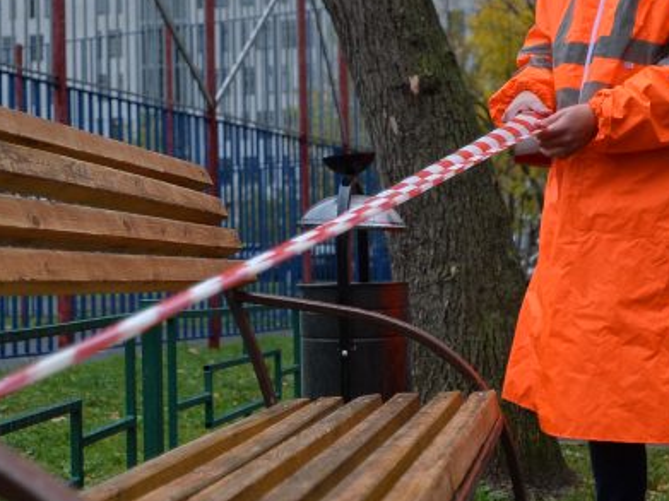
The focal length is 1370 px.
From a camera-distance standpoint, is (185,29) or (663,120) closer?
(663,120)

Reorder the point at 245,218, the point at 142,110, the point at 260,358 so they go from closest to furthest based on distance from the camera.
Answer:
1. the point at 260,358
2. the point at 142,110
3. the point at 245,218

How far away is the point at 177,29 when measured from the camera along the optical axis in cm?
1161

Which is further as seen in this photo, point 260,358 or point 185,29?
point 185,29

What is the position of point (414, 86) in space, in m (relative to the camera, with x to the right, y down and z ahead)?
(0.32, -0.67, 5.67)

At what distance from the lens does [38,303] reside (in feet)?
33.2

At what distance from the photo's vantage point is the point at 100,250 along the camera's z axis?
3.10 meters

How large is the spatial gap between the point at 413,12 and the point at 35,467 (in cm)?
466

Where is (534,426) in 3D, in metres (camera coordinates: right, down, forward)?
(0.79, 0.70, 5.60)

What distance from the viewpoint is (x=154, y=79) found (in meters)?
11.3

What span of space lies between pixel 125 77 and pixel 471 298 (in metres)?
5.90

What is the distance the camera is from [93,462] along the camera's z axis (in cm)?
608

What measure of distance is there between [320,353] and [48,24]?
4.64m

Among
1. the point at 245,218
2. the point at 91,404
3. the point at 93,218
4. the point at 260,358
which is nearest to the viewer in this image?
the point at 93,218

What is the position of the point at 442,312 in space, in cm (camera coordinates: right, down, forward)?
(43, 25, 566)

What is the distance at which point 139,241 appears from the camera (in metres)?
3.29

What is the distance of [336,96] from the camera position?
14947mm

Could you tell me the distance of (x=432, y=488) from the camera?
2.30 m

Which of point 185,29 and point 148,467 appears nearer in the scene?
point 148,467

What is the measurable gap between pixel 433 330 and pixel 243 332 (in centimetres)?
178

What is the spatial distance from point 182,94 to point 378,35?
20.5 ft

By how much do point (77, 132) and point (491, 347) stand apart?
283 cm

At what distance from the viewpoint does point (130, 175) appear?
341 centimetres
